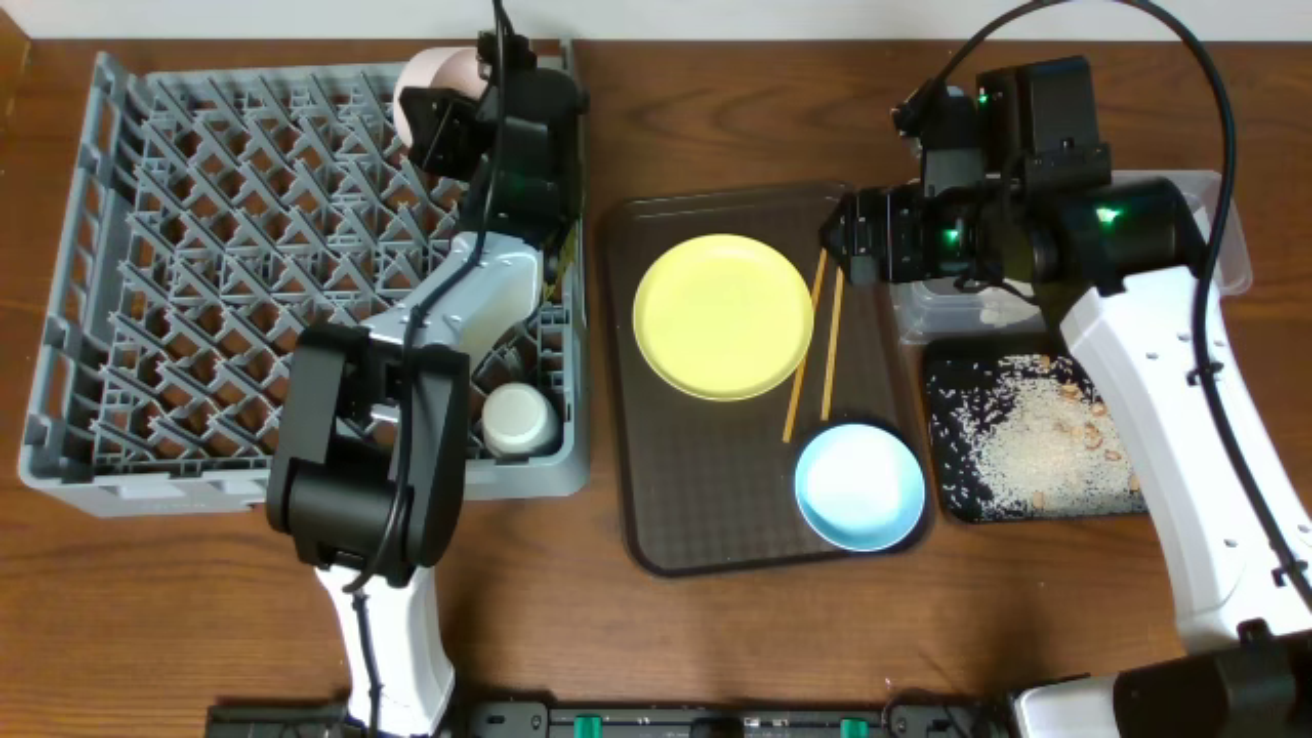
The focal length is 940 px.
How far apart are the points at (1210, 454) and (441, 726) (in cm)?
54.4
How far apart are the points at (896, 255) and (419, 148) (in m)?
0.402
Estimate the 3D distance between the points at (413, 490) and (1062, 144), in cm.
41.1
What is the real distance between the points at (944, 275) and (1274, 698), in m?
0.340
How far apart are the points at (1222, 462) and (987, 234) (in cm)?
20.6
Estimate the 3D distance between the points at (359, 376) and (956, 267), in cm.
39.1
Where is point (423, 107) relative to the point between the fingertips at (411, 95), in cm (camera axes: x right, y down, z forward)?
1.2, 1.2, -0.2
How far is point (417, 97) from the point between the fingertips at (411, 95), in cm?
1.9
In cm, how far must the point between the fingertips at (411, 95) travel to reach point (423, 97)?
2.8
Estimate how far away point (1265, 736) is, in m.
0.416
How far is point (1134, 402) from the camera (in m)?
0.466
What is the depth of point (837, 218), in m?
0.694
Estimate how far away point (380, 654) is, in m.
0.602
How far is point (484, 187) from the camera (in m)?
0.774
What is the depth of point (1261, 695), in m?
0.392
